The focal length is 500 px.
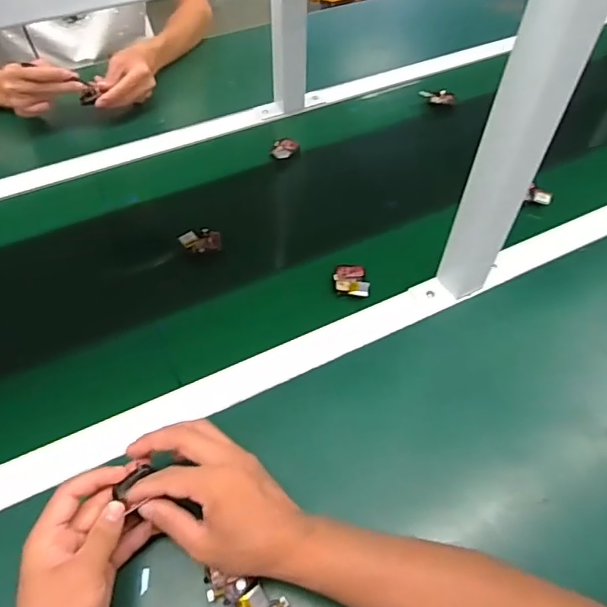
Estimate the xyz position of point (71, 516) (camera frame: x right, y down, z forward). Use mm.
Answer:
(-176, 159, 379)

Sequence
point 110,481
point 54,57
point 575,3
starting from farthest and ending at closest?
point 54,57 → point 110,481 → point 575,3

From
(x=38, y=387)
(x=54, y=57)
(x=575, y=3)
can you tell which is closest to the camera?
(x=575, y=3)

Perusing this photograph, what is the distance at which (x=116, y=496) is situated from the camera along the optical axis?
391 millimetres

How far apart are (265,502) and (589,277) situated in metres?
0.47

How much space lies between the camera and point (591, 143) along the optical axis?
1.19 meters

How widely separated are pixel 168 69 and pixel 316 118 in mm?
301

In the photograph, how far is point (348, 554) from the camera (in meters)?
0.36

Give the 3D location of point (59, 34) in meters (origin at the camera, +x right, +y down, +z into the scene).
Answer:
(-0.450, -0.496, 0.879)

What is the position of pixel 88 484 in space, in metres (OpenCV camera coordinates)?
(-0.162, 0.134, 0.377)

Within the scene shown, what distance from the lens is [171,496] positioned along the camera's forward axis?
1.211 feet

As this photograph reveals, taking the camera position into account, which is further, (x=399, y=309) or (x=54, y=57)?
(x=54, y=57)

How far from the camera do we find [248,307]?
1.992 ft

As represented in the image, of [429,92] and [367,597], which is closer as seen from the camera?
[367,597]

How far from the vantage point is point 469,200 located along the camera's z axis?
497 millimetres

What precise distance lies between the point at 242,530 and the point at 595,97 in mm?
1244

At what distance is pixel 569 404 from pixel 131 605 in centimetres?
43.9

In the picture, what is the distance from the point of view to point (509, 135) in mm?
426

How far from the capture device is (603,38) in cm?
124.1

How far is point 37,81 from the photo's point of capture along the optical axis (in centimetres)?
69.7

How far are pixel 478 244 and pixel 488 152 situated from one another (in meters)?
0.10

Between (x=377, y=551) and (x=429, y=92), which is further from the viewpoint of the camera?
(x=429, y=92)

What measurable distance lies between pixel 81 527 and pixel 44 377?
21.3cm
